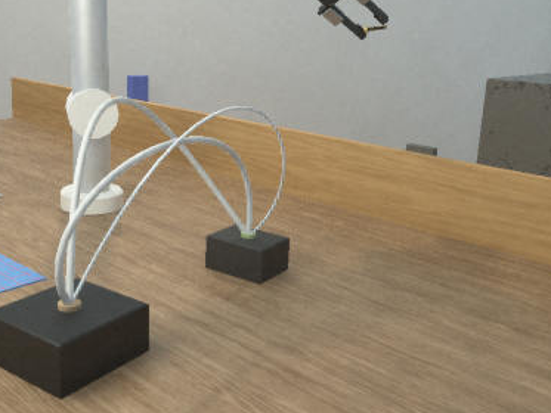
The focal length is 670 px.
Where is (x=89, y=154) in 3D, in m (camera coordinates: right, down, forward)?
(-0.325, -0.091, 1.146)

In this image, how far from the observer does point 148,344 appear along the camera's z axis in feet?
2.337

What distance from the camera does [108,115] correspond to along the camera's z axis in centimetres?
112.5

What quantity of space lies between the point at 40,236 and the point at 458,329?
63.4cm

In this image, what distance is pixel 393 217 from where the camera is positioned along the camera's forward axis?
4.030ft

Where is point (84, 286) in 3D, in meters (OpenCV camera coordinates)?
(-0.209, 0.088, 0.729)

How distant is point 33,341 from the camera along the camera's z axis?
62.2cm

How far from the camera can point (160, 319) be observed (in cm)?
79.2

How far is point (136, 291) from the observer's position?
0.864 meters

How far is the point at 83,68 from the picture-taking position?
1.104m

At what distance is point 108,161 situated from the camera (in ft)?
3.861

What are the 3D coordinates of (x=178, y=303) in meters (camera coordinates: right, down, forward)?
(-0.122, 0.120, 0.839)

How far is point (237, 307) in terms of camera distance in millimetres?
838
